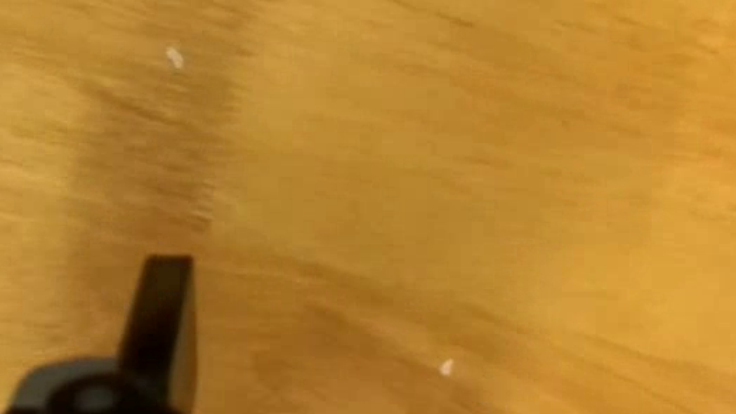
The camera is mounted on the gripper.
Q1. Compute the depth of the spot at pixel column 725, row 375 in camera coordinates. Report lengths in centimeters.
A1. Roughly 35.2 centimeters from the viewpoint.

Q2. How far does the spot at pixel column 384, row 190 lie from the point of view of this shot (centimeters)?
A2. Close to 32.8 centimeters.

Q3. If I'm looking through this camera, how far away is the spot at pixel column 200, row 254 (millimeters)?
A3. Roughly 319 millimeters.

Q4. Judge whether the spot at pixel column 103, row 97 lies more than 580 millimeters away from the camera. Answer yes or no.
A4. No

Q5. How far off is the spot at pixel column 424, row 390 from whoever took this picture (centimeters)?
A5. 33.4 centimeters.

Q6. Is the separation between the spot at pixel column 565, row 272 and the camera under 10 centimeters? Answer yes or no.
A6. No

